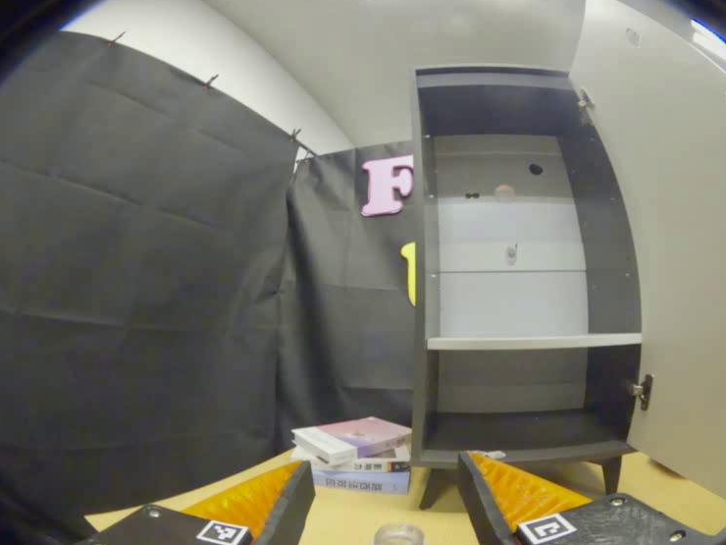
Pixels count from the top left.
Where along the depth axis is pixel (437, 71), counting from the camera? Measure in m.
0.591
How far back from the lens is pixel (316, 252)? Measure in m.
1.275
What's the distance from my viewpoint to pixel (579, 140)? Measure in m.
0.574
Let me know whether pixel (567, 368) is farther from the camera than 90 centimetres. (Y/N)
N
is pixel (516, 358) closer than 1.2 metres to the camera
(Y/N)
Y
